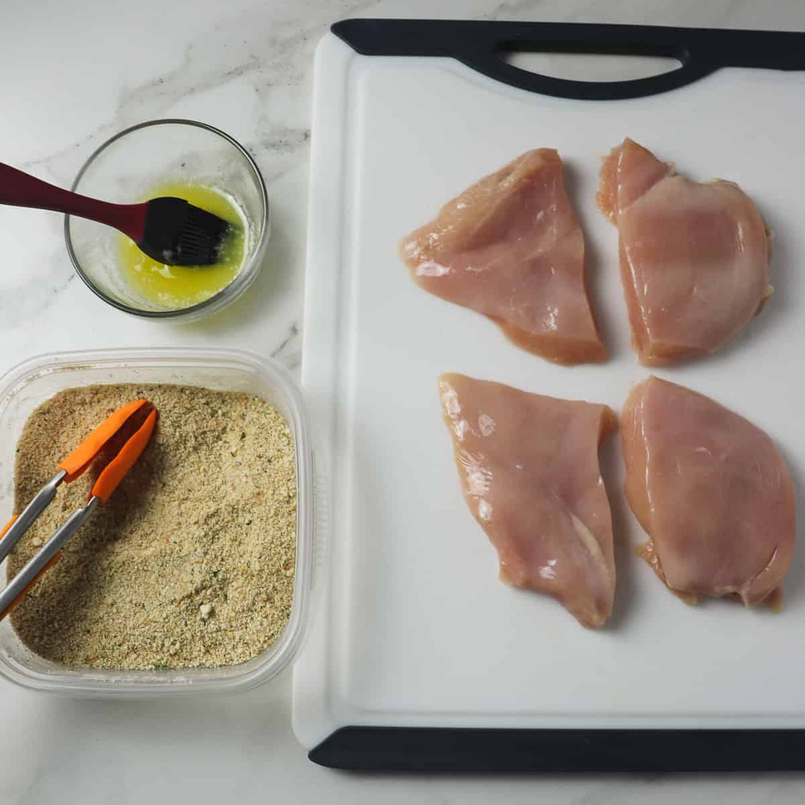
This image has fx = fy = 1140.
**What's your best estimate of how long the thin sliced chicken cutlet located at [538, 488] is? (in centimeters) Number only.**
12.7

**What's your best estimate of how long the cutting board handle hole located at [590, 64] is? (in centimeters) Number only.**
9.7

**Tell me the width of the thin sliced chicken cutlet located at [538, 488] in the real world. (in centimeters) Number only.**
7.9

